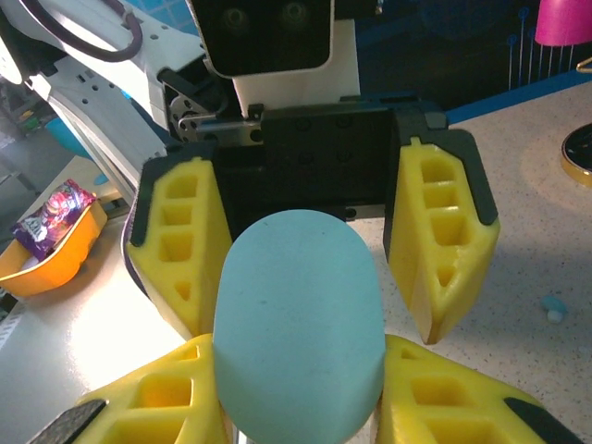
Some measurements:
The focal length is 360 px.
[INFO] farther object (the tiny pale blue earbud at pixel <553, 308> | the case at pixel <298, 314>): tiny pale blue earbud
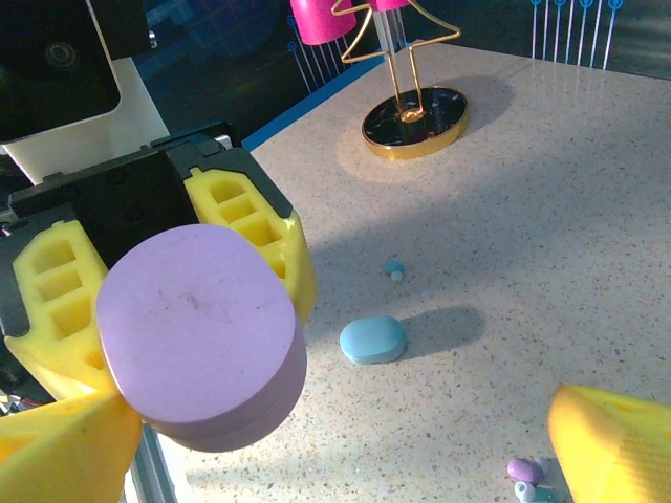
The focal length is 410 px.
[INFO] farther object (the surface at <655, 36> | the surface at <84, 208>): surface at <655, 36>
